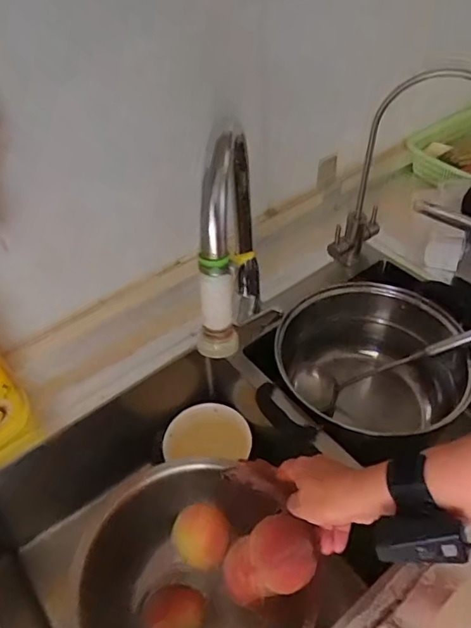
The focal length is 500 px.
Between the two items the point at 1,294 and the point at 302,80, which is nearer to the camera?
the point at 1,294

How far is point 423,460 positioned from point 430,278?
47.5cm

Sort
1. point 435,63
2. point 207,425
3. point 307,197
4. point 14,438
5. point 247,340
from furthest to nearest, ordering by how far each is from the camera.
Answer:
point 435,63, point 307,197, point 207,425, point 247,340, point 14,438

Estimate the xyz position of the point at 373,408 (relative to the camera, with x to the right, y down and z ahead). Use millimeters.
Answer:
(243, 167, 880)

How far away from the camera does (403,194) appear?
100.2cm

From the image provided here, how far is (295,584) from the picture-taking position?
525 millimetres

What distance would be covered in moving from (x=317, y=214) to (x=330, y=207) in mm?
30

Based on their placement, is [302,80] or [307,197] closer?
[302,80]

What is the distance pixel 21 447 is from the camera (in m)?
0.65

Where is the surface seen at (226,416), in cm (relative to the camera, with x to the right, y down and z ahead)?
(-1.4, 16.6, 81.1)

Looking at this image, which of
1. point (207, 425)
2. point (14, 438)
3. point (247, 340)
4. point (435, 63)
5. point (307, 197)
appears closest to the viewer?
point (14, 438)

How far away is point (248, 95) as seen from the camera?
890 millimetres

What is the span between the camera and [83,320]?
2.430 ft

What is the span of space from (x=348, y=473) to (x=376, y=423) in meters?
0.42

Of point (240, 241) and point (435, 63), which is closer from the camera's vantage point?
point (240, 241)

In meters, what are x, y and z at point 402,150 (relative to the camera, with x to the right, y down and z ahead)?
(0.352, -0.344, 1.050)

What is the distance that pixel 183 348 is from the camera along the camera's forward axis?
738 mm

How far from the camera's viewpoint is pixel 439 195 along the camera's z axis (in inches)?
32.62

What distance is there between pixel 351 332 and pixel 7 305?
0.54 meters

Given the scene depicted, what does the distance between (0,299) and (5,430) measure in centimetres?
16.8

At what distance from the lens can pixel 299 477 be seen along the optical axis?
1.730 feet

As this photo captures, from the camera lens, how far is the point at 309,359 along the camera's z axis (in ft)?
2.84

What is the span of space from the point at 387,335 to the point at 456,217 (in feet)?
0.73
